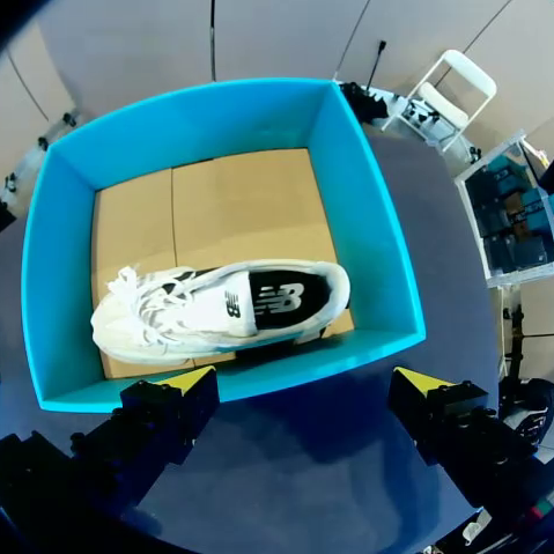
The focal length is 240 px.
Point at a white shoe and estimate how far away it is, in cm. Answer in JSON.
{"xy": [208, 311], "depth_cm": 19.0}
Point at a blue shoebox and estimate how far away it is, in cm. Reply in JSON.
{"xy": [377, 265], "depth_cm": 23.3}
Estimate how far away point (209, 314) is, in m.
0.190
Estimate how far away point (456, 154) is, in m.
1.600
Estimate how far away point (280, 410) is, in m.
0.280
